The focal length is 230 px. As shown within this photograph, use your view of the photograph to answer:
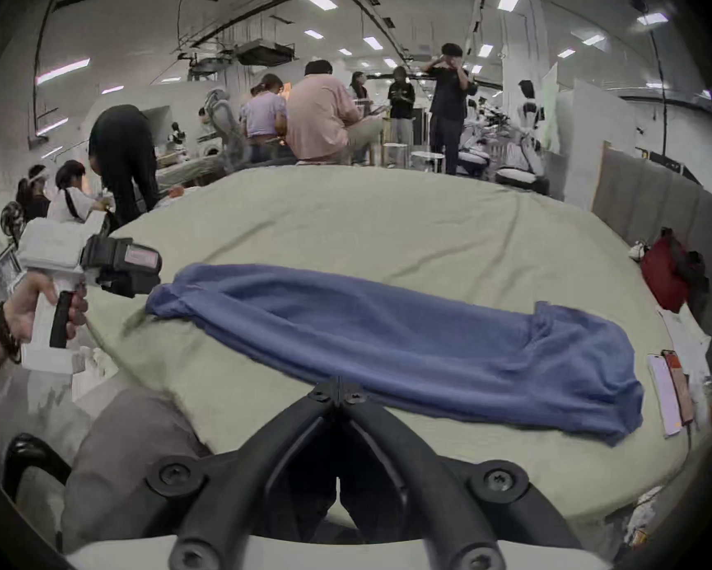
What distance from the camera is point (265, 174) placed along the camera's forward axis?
39.68 inches

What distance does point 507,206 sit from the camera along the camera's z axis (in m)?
0.612

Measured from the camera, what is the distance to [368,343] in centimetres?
22.1

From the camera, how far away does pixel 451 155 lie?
2.079m

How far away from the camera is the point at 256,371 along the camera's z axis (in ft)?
0.677

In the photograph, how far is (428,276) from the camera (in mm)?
327

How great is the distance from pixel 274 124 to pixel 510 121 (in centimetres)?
249.2

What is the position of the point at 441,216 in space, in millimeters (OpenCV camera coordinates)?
(201, -158, 512)

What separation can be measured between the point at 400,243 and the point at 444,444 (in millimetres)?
320

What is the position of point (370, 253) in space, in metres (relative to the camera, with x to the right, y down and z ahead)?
(0.023, -0.050, 0.375)

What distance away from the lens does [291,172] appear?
0.982m

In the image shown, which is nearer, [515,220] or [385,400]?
[385,400]

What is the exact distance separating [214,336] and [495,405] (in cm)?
29.0

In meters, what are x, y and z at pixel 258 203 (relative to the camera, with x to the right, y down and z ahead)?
(-0.284, -0.237, 0.620)

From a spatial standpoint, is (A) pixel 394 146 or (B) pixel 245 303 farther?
(A) pixel 394 146

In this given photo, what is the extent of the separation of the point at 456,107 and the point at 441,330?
252.2 centimetres

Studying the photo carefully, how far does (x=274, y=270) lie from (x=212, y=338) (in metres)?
0.112

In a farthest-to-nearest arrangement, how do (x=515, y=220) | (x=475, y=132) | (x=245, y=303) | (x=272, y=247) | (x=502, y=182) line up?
(x=475, y=132), (x=502, y=182), (x=515, y=220), (x=272, y=247), (x=245, y=303)

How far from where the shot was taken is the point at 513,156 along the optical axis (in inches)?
103.69

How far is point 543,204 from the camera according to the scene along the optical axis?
0.684 metres

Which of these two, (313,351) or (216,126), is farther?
(216,126)

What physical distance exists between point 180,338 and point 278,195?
1.857 feet

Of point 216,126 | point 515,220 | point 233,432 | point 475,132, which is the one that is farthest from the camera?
point 475,132
